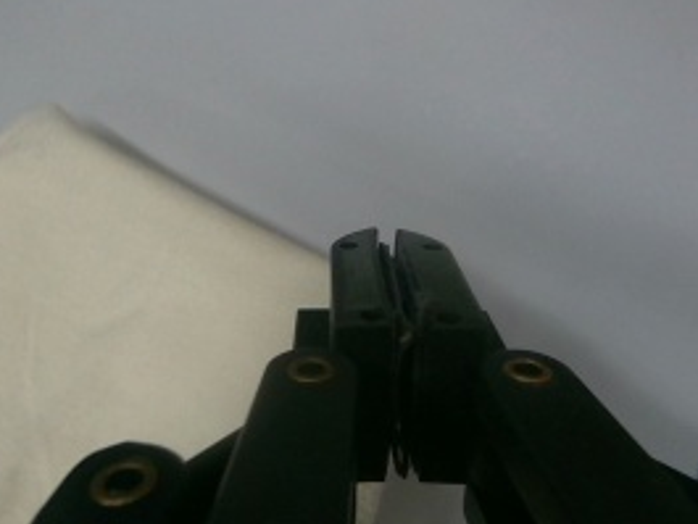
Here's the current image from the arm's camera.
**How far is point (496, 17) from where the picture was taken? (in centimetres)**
roughly 18.6 cm

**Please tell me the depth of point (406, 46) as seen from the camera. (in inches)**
roughly 7.2 in

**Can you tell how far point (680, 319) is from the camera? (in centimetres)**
roughly 13.7 cm

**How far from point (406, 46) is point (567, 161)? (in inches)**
roughly 2.5 in

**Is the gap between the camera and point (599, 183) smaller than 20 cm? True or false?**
true

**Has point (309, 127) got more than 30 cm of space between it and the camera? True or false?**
false

